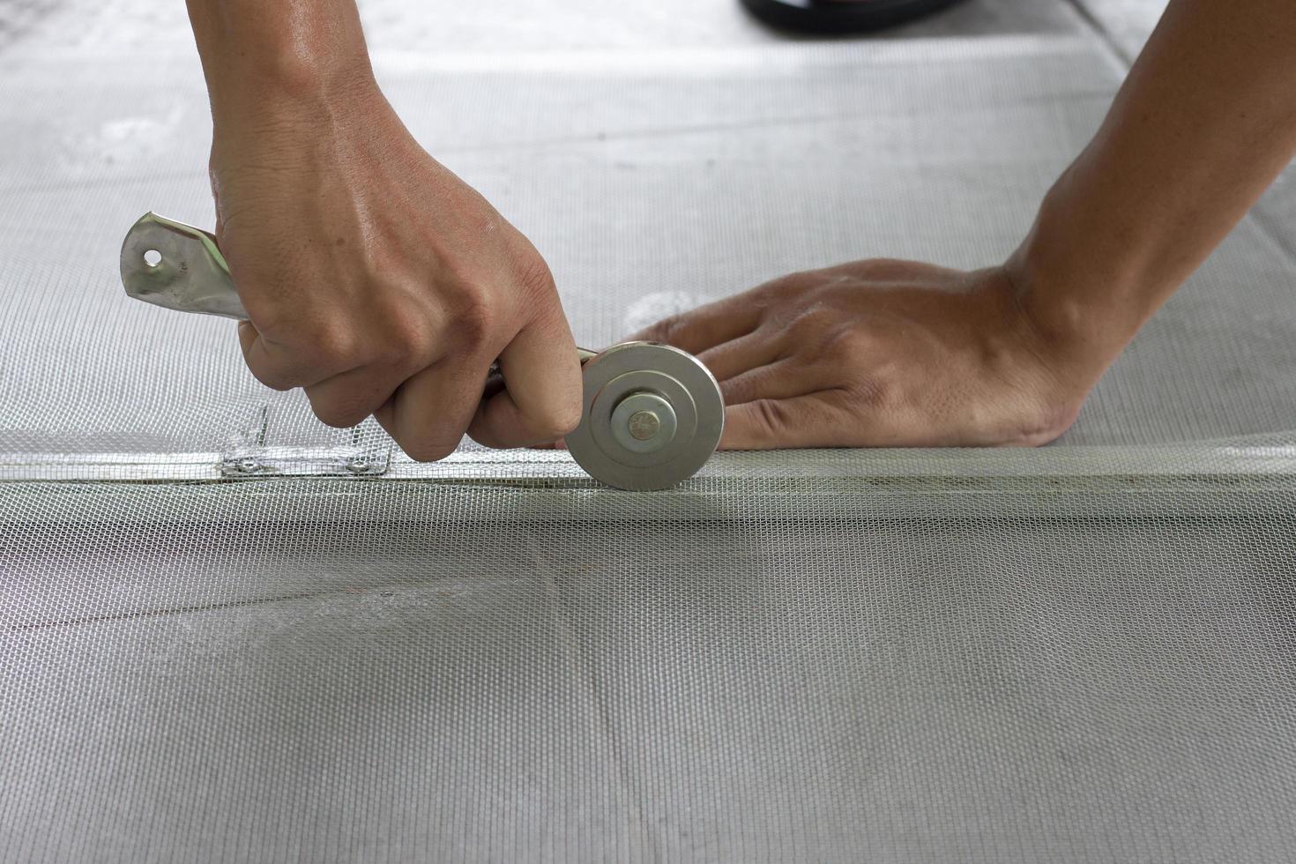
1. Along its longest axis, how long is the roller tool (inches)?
about 7.5 in
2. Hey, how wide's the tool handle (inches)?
about 0.8 in
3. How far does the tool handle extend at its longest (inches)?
about 5.2 in
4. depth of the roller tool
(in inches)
about 19.3 in
